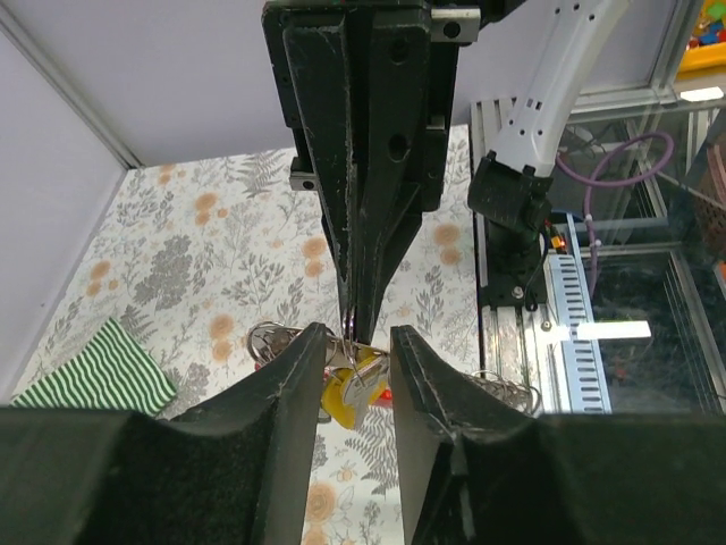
The lateral offset of the yellow key @ x=342, y=392 from the gripper fingertips is 0.6 centimetres left.
